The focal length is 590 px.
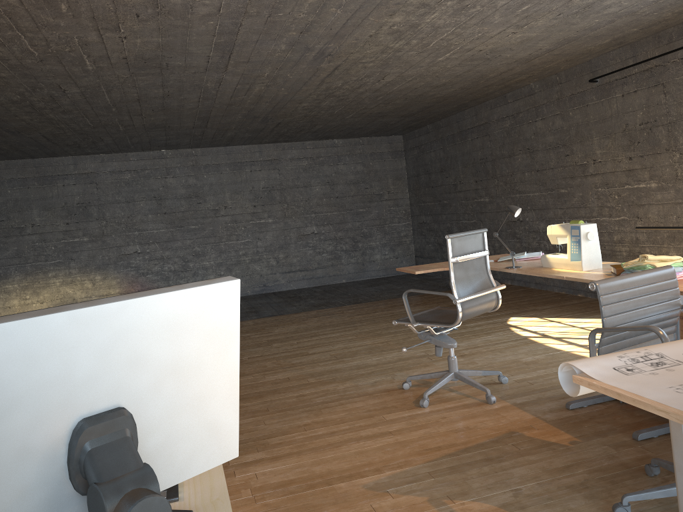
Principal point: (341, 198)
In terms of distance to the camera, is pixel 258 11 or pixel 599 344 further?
pixel 258 11

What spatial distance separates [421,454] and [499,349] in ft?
6.52

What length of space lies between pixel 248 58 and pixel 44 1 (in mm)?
1772

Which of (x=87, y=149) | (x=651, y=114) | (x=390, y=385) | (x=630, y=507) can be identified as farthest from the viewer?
(x=87, y=149)

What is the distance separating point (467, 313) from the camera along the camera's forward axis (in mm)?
3501

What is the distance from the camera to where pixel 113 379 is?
827mm

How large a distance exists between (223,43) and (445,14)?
5.28ft

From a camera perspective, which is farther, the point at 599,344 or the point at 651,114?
the point at 651,114

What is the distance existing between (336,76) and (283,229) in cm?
507

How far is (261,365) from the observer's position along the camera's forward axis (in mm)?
4892

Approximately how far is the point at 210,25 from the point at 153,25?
1.17 feet

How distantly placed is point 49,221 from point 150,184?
1634 millimetres

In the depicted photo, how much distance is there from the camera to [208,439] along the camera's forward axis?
3.13ft

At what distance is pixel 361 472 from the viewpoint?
2.73 meters

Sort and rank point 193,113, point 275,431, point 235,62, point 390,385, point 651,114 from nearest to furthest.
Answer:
point 275,431 < point 390,385 < point 235,62 < point 651,114 < point 193,113

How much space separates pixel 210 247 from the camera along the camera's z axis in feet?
32.8

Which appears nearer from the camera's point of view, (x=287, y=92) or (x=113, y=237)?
(x=287, y=92)

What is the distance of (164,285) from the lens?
32.1 feet

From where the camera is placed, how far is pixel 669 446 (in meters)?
2.68

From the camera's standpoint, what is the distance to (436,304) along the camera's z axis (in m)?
6.98

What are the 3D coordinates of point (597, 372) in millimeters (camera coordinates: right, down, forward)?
(652, 441, 1496)

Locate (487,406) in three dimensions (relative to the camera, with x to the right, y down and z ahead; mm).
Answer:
(851, 1206, 3420)

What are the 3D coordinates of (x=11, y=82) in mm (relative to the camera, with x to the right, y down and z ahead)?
(-2672, -944, 4769)
